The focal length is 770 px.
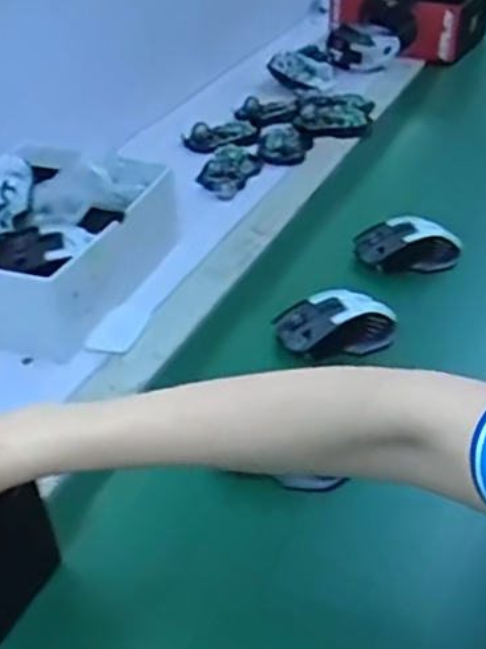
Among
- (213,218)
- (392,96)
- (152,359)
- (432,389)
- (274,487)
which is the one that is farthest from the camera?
(392,96)

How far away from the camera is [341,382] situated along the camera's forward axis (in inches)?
15.67

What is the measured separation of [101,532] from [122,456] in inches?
3.86

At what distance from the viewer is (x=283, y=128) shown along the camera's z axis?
43.25 inches

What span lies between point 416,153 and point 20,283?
985 mm

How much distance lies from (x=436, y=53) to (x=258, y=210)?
0.65 m

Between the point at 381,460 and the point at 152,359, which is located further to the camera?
the point at 152,359

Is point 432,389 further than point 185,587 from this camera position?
No

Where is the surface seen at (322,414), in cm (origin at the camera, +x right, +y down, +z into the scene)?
(4.0, 4.6, 38.9)

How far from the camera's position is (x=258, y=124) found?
1.13m

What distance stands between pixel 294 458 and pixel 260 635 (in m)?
0.14

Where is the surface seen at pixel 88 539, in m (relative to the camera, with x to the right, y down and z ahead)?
(-0.097, 0.135, 0.478)

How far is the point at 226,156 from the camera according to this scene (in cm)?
102.7

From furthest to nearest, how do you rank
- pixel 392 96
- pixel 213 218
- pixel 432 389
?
pixel 392 96 → pixel 213 218 → pixel 432 389

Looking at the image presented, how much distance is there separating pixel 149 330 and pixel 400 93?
700 mm

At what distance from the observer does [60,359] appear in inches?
28.27

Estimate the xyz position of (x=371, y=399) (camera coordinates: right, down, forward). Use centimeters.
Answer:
(6.5, 3.8, 38.8)

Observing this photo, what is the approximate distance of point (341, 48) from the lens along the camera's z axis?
1.32 meters

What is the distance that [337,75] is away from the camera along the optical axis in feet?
4.12

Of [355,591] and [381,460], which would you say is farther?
[355,591]

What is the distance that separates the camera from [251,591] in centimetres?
46.4

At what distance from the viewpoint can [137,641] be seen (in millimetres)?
477

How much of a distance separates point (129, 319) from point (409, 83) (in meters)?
0.73
